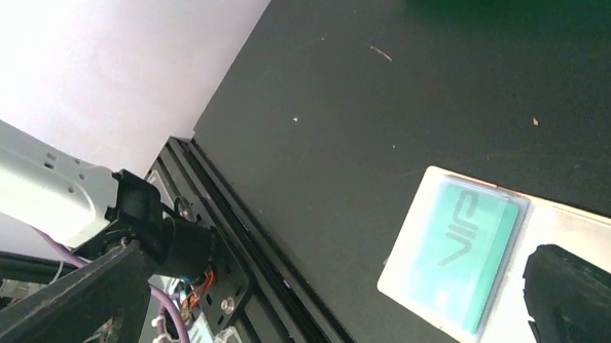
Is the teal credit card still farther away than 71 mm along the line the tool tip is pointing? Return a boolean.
True
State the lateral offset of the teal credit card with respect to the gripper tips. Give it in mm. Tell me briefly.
From here, 93 mm to the right.
